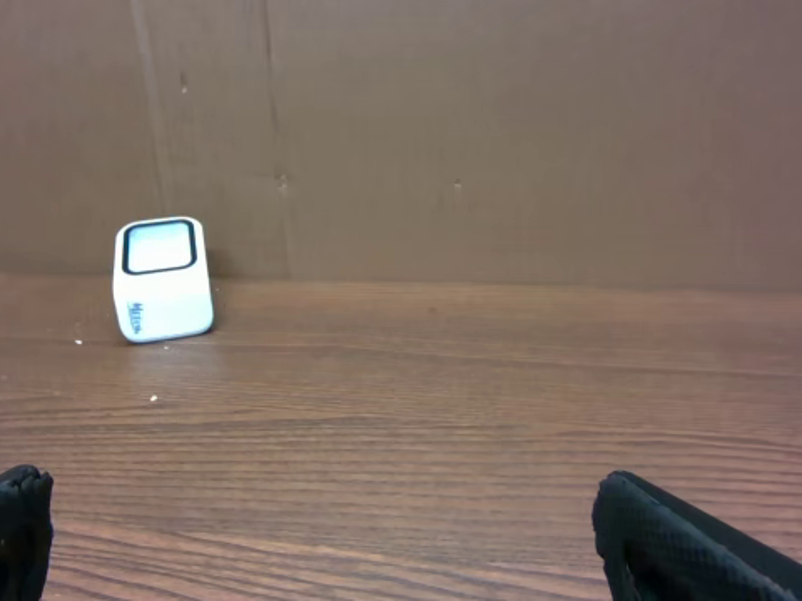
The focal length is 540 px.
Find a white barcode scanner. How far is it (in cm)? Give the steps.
Pixel: (164, 309)
Edges: (112, 285), (208, 273)
Span in the image = √((208 − 112)² + (285 − 273)²) = 97 px
Actual span ≈ 8.9 cm
Distance = focal length × actual span / span in the image = 540 × 8.9 / 97 = 49.5 cm
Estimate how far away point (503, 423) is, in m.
0.394
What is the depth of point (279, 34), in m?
0.544
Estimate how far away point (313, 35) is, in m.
0.539
